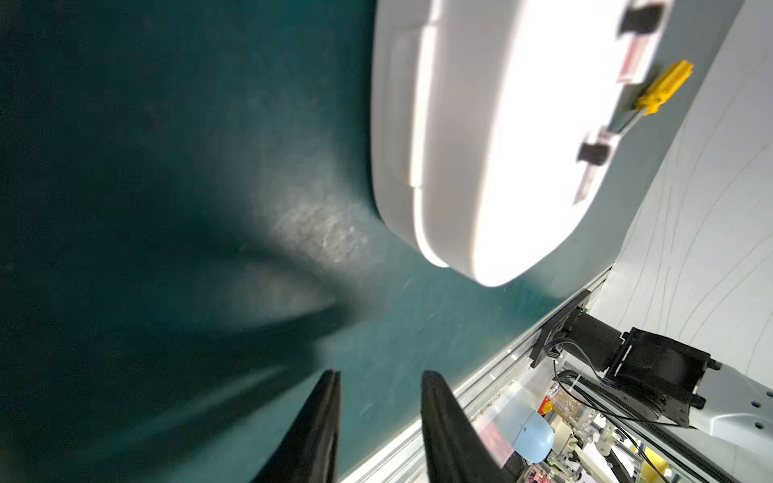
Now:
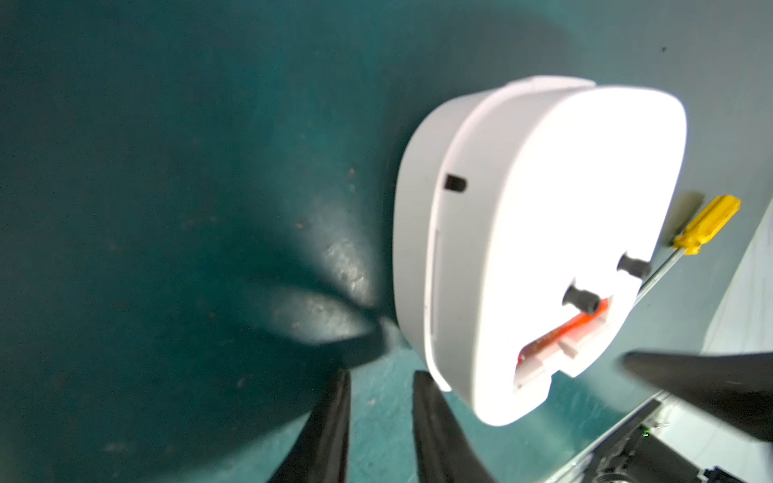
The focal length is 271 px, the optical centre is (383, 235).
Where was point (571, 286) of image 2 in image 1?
moved
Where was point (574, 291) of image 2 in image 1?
moved
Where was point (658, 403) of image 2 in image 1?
[589, 292]
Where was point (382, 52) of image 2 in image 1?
out of view
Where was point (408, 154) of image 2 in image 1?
out of view
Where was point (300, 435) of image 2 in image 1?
on the gripper
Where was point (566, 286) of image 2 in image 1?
moved
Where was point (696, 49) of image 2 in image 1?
out of view
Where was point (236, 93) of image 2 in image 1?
out of view
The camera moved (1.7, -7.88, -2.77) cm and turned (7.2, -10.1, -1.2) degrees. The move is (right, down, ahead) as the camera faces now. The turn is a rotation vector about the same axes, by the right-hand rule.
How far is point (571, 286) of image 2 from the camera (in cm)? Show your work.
Match in image 1: it moved, so can't triangulate
Depth ~ 7.6 cm
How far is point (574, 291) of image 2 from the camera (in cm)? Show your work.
Match in image 1: it moved, so can't triangulate
Depth ~ 7.5 cm
